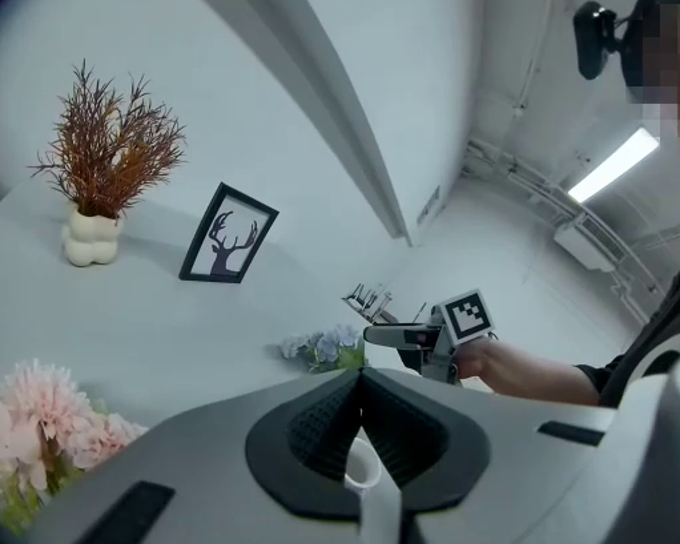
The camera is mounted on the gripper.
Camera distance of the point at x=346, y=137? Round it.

95 cm.

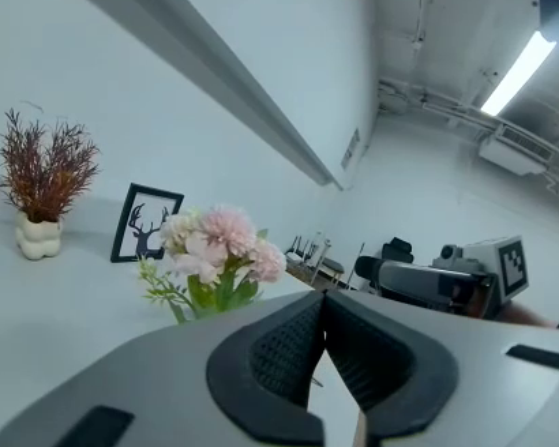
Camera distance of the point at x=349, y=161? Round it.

262 cm.

